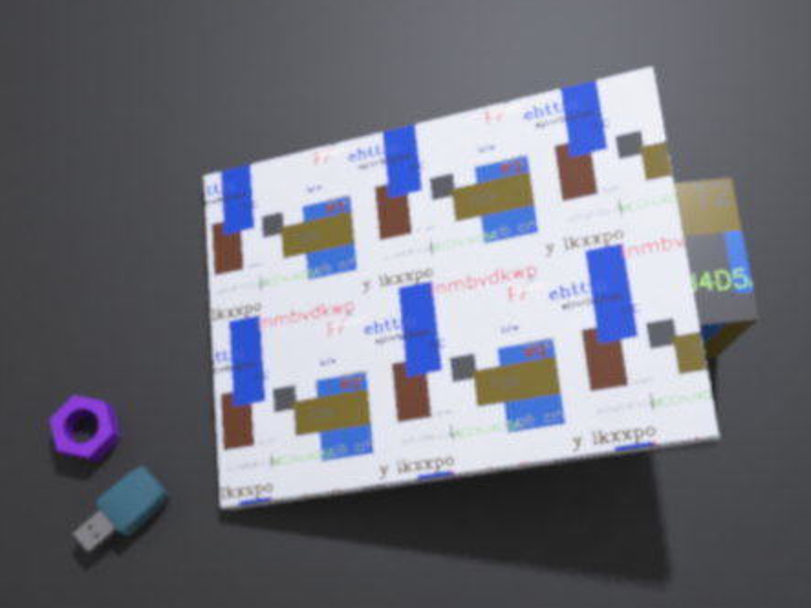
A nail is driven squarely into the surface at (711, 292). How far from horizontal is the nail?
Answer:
about 90 degrees
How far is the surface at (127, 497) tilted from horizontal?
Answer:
about 0 degrees
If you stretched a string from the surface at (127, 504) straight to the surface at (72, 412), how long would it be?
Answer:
about 4cm
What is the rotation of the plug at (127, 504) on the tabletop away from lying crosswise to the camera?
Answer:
about 43 degrees
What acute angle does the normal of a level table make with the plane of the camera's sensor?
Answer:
about 73 degrees
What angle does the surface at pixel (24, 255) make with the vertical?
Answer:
about 90 degrees
